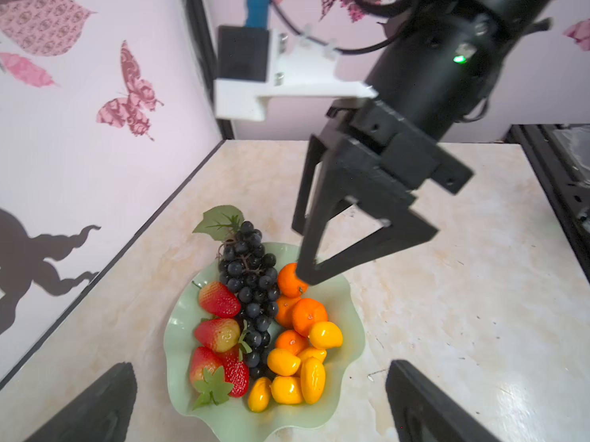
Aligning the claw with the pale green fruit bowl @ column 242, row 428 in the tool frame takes 1.3 cm to the left and 18.6 cm down.
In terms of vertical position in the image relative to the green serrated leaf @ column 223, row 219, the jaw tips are further down.
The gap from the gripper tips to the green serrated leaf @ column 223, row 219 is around 29.0 cm.
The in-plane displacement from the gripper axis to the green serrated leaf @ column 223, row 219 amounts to 4.4 cm to the left and 7.2 cm down.
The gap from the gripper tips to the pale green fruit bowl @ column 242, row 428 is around 20.4 cm.
